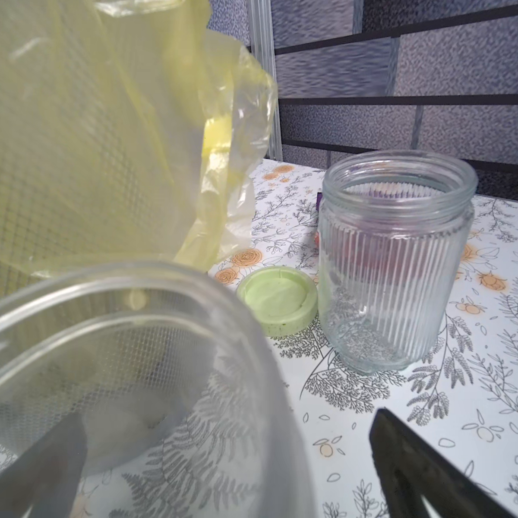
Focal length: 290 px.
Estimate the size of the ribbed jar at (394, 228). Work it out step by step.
Real size ≈ 13.8 cm
Edge pixels: (384, 370), (401, 151)
Size in pixels = √((401 − 384)² + (370 − 151)²) = 220 px
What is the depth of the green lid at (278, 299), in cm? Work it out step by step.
Real size ≈ 6.9 cm
Edge pixels: (255, 317), (310, 278)
Size in pixels = √((310 − 255)² + (317 − 278)²) = 67 px
Distance = focal length × real size / size in pixels = 290 × 6.9 / 67 = 29.9 cm
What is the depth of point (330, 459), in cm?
17.9
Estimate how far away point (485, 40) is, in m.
0.38
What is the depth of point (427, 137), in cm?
47.9
